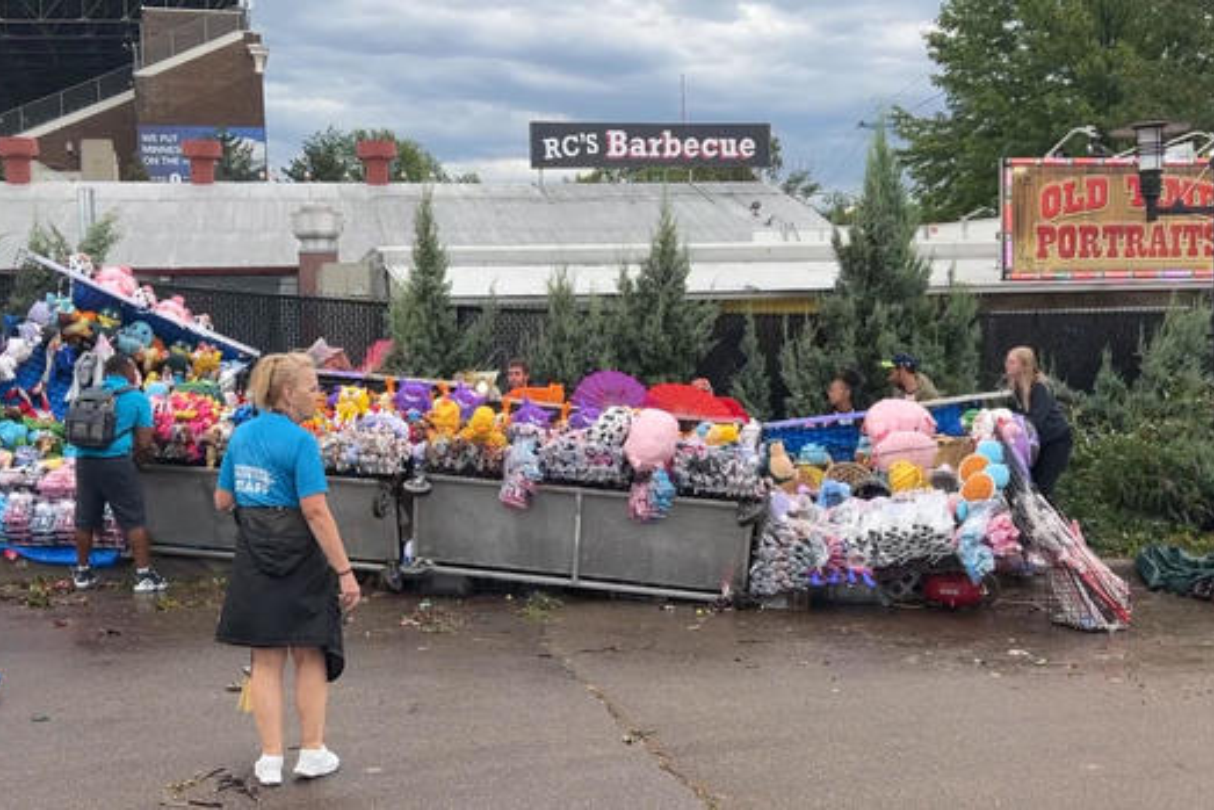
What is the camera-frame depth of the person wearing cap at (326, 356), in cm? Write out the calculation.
Edge pixels: (309, 346), (350, 369)
Actual span across the view ≈ 39.7 cm
Span in the image = √((350 − 309)² + (369 − 346)²) = 47 px
Focal length ≈ 1320 px
Distance from the camera = focal length × actual span ÷ span in the image = 1320 × 39.7 ÷ 47 = 1115.0 cm
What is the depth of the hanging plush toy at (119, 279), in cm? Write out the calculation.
Edge pixels: (96, 273), (138, 287)
Actual span across the view ≈ 36.4 cm
Span in the image = √((138 − 96)² + (287 − 273)²) = 44 px
Distance from the camera = focal length × actual span ÷ span in the image = 1320 × 36.4 ÷ 44 = 1092.0 cm
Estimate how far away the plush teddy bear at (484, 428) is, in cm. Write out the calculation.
Edge pixels: (458, 435), (505, 435)
Actual span across the view ≈ 30.4 cm
Span in the image = 505 − 458 = 47 px
Distance from the camera = focal length × actual span ÷ span in the image = 1320 × 30.4 ÷ 47 = 853.8 cm
